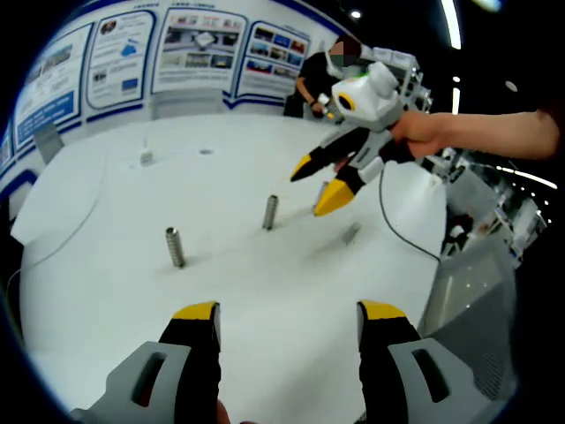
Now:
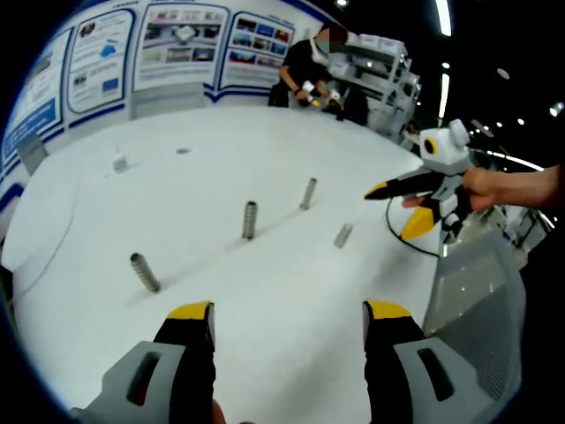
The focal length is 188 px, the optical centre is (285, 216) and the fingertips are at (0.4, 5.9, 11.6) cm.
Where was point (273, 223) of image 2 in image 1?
[290, 216]
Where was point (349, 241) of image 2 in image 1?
[356, 240]
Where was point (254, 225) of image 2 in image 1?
[274, 217]
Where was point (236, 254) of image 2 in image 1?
[255, 243]
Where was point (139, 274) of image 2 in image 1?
[170, 246]
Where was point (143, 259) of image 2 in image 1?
[177, 233]
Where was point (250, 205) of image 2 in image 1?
[272, 198]
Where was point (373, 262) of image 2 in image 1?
[378, 261]
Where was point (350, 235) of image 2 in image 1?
[357, 234]
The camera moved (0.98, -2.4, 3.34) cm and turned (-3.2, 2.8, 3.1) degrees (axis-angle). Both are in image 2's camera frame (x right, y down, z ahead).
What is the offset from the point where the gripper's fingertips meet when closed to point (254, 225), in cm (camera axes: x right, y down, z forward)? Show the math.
Same point in image 1: (274, 217)
Lens distortion: small
Without the rotation = (274, 217) rotated by (3.2, -2.8, -3.1) degrees = (265, 207)
Parallax in y = 207 − 225 = -18 px
Pixels from centre = 207 − 216 = -9 px
Depth = (focal length × move down − pixels from centre × move ahead) ÷ parallax = (188 × (-2.4) − (-9) × 3.34) ÷ (-18) = (-451.2 − (-30.06)) ÷ (-18) = -421.14 ÷ (-18) = 23.4 cm
Right of the camera = (x − centre x) × depth ÷ focal length = (254 − 285) × 23.4 ÷ 188 = -3.9 cm
Down from the camera = (y − centre y) × depth ÷ focal length = (225 − 216) × 23.4 ÷ 188 = 1.1 cm
From the fingertips = (right, down, depth) − fingertips = (-3.9, 1.1, 23.4) − (0.4, 5.9, 11.6) = (-4.3, -4.8, 11.8) cm
Between the fingers? no
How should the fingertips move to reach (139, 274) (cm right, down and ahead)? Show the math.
Same point in image 1: (170, 246)
Lens distortion: too large to triangulate
Estimated depth ≈ 13.0 cm
Right of the camera ≈ -13.8 cm
Down from the camera ≈ 5.4 cm
From the fingertips = (right, down, depth) − fingertips = (-13.8, 5.4, 13.0) − (0.4, 5.9, 11.6) = (-14.2, -0.5, 1.4) cm
Between the fingers? no
